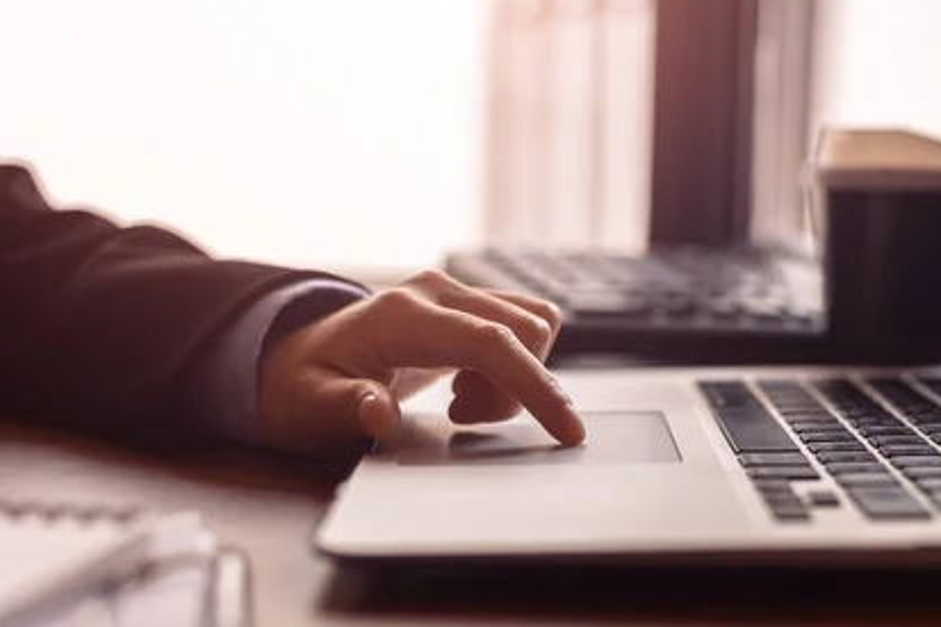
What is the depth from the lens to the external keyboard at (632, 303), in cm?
100.9
